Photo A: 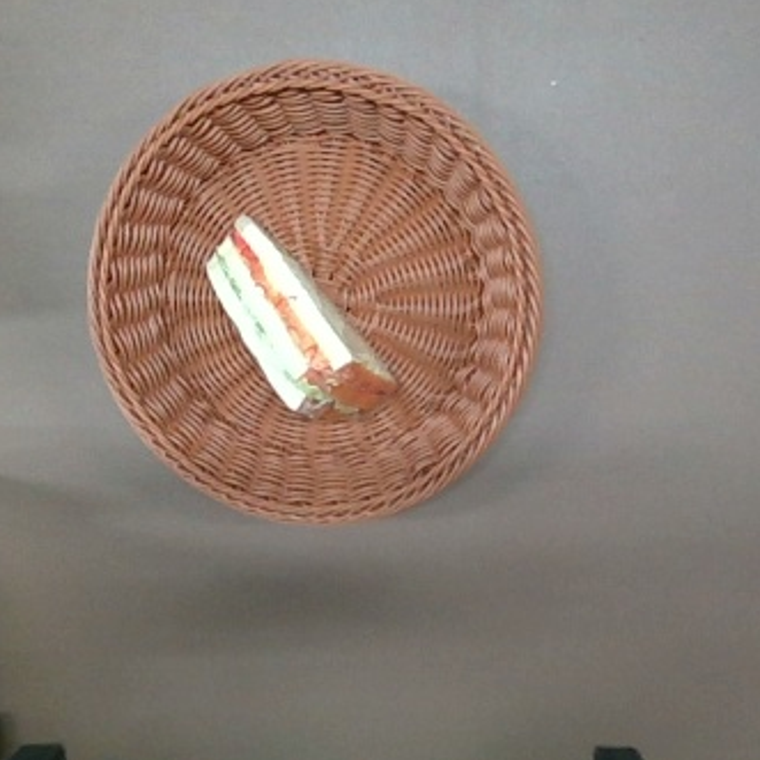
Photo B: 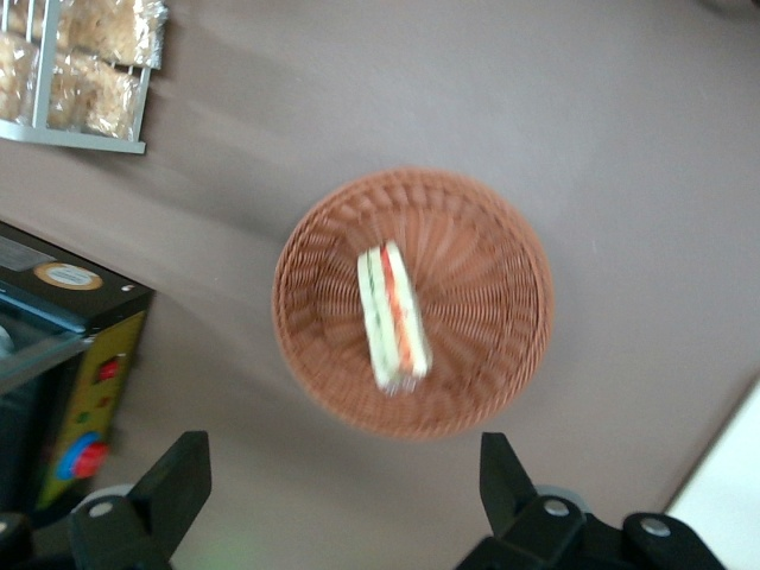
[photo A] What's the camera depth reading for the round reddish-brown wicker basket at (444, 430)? 24.3 in
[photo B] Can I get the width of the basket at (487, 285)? 11.5 in
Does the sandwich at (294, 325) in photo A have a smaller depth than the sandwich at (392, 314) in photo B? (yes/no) no
